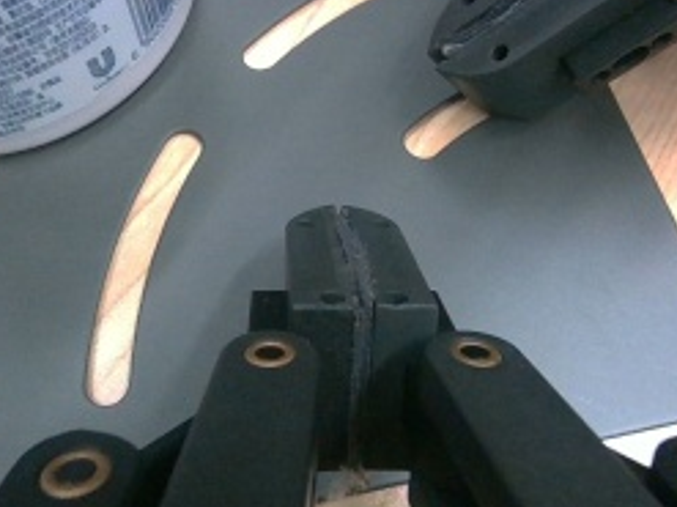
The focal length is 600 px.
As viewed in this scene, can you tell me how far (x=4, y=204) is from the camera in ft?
0.375

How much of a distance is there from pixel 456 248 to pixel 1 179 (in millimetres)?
93

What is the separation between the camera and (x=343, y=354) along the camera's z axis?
63 mm

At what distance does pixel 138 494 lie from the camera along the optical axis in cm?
4.7

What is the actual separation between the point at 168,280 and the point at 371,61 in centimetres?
6.5

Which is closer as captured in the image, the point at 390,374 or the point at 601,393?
the point at 390,374

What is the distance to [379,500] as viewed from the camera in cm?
10.1

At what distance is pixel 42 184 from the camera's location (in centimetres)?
11.6

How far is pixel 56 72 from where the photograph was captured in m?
0.102

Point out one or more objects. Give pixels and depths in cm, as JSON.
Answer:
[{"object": "tray", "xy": [524, 253], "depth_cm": 11.8}]

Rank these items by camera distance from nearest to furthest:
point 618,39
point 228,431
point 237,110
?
point 228,431 → point 618,39 → point 237,110

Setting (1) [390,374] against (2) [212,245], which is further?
(2) [212,245]

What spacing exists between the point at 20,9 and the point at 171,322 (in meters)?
0.058

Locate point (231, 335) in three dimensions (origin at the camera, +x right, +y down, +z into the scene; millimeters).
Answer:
(-20, 15, 108)

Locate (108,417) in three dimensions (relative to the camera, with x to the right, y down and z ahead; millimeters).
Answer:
(-40, 29, 101)

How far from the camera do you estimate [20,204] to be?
11.4 centimetres

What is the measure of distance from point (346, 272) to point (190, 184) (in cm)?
5.9

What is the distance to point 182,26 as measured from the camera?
0.127 m
